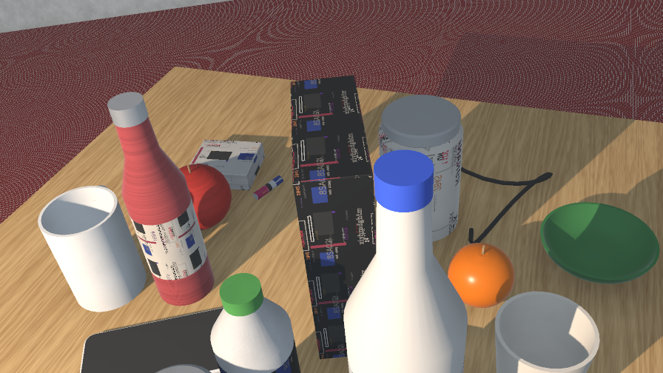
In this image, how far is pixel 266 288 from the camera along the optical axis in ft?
2.158

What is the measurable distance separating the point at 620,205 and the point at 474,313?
241 millimetres

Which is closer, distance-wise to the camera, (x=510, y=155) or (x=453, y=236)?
(x=453, y=236)

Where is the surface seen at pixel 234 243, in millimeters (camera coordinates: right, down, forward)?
(-112, 65, 716)

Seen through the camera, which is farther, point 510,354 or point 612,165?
point 612,165

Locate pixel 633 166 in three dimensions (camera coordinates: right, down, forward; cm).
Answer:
(37.2, -2.4, 76.4)

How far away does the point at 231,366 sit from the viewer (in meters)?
0.456

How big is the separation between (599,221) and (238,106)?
1.774 ft

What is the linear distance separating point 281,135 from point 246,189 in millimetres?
125

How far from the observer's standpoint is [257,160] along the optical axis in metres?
0.810

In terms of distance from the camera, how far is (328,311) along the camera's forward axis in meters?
0.540

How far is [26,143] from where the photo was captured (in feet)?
8.480

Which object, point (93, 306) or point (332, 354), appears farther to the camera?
point (93, 306)

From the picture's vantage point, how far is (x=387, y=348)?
1.157 feet

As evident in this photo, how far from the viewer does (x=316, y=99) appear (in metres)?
0.535

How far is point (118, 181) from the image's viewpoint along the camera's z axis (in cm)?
82.6

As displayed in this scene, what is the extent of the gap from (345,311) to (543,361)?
9.12 inches
